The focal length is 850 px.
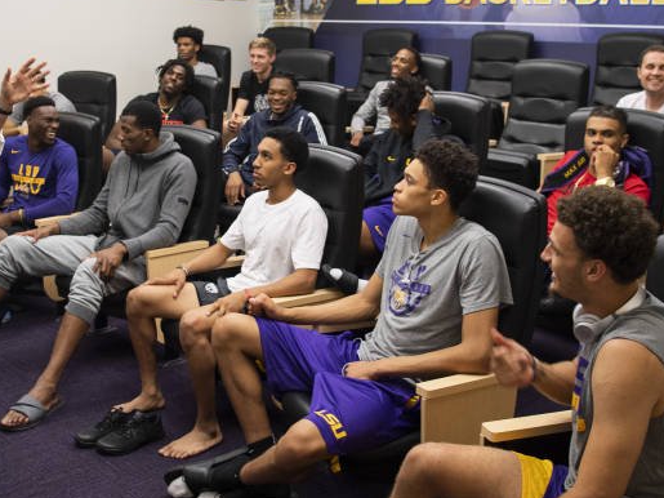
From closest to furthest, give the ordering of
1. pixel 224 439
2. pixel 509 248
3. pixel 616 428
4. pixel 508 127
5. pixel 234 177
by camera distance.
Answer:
pixel 616 428
pixel 509 248
pixel 224 439
pixel 234 177
pixel 508 127

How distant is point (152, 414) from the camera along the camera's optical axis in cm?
301

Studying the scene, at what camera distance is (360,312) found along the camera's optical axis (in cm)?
273

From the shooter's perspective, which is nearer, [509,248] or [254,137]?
[509,248]

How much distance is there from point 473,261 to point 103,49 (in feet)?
17.7

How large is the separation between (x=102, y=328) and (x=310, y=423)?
2132 millimetres

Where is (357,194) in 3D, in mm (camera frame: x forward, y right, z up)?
(3054, 91, 196)

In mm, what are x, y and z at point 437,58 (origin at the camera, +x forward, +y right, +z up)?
(6457, 794, 1435)

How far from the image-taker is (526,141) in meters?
5.84

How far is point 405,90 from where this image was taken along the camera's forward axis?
397 cm

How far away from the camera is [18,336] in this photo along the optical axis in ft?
12.9

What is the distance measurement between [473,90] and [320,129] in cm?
267

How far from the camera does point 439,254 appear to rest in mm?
2417

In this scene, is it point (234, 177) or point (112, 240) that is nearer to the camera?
point (112, 240)

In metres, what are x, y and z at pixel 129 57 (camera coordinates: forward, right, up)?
(7.12, -1.72, 1.63)

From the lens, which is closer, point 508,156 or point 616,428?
point 616,428

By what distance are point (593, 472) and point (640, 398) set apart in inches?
6.2

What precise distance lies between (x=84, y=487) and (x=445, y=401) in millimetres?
1211

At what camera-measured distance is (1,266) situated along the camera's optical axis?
350 centimetres

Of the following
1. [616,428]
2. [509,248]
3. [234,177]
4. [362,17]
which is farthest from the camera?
[362,17]

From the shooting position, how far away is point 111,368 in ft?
11.8

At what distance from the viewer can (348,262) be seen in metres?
3.08

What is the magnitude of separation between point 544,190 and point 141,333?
71.2 inches
